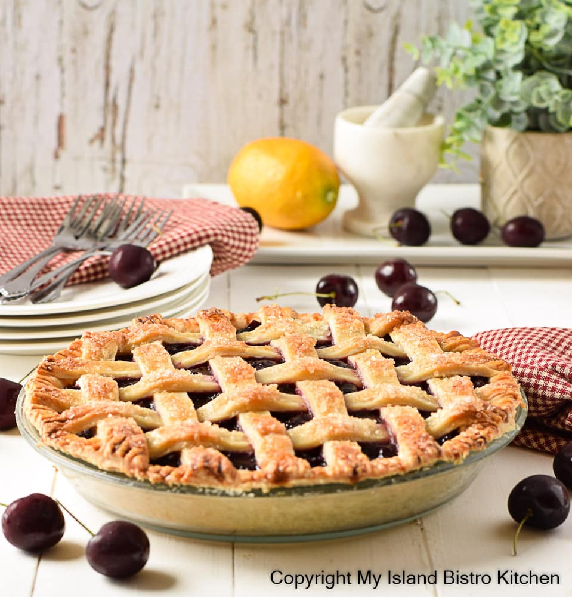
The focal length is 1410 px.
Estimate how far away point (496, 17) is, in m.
0.994
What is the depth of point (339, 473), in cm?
57.5
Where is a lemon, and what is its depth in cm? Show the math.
Position in the image: (284, 182)
Opposite edges: (231, 164), (337, 199)
Size in the image = √((337 - 231)² + (199 - 164)²) = 112 px
Actual size ≈ 8.1 cm
Distance = focal length × actual size / size in the image = 1410 × 8.1 / 112 = 102.0 cm
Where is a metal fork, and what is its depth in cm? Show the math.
Position in the image: (112, 244)
Opposite edges: (28, 298), (172, 212)
Size in the image = √((172 - 28)² + (298 - 212)²) = 168 px
Actual size ≈ 10.7 cm
Distance = focal length × actual size / size in the image = 1410 × 10.7 / 168 = 89.8 cm
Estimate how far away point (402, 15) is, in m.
1.139
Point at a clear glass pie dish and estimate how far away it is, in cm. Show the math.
Position in the image: (277, 502)
Opposite edges: (30, 445), (456, 495)
Size in the image = √((456 - 30)² + (495 - 445)²) = 429 px
Actual size ≈ 18.0 cm
Distance = focal length × actual size / size in the image = 1410 × 18.0 / 429 = 59.2 cm
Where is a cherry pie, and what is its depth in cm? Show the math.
Position in the image: (271, 397)
Opposite edges: (24, 405), (518, 394)
Size in the image = √((518 - 24)² + (405 - 394)²) = 494 px
Actual size ≈ 22.4 cm
Distance = focal length × actual size / size in the image = 1410 × 22.4 / 494 = 63.9 cm
